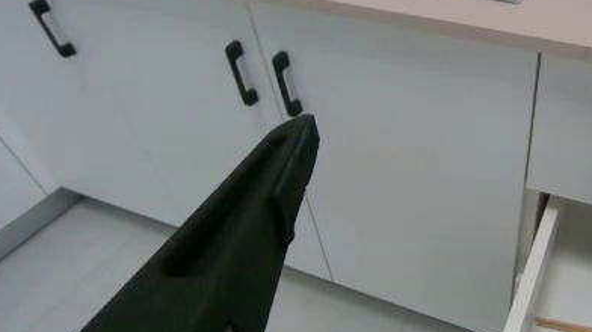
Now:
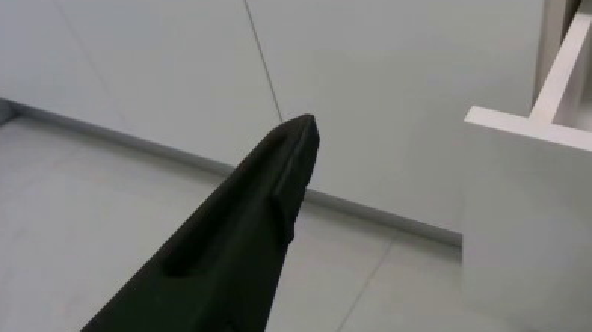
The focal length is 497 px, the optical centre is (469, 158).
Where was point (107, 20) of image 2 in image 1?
[180, 160]
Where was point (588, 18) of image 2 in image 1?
[553, 215]
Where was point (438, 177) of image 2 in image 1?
[443, 289]
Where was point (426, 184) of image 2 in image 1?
[434, 292]
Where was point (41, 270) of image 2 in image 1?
out of view
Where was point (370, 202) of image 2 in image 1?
[388, 298]
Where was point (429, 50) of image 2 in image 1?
[438, 215]
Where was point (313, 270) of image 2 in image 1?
out of view
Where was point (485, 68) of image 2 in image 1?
[480, 231]
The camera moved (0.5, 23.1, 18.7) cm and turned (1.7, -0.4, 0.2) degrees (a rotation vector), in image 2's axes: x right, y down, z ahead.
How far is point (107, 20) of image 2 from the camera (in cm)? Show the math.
Same point in image 1: (180, 160)
Lens distortion: small
Without the rotation = (180, 160) rotated by (-1.7, 0.4, -0.2) degrees = (184, 176)
Disparity in y = 176 − 20 = 156 px
Pixels from centre = 176 − 158 = 18 px
Depth = (focal length × move down − pixels from centre × move ahead) / disparity = (497 × 23.1 − 18 × 18.7) / 156 = (11480.7 − 336.6) / 156 = 11144.1 / 156 = 71.4 cm
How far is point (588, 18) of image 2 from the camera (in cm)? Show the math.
Same point in image 1: (553, 215)
Lens distortion: small
Without the rotation = (553, 215) rotated by (-1.7, 0.4, -0.2) degrees = (557, 230)
Disparity in y = 230 − 18 = 212 px
Pixels from centre = 230 − 158 = 72 px
Depth = (focal length × move down − pixels from centre × move ahead) / disparity = (497 × 23.1 − 72 × 18.7) / 212 = (11480.7 − 1346.4) / 212 = 10134.3 / 212 = 47.8 cm
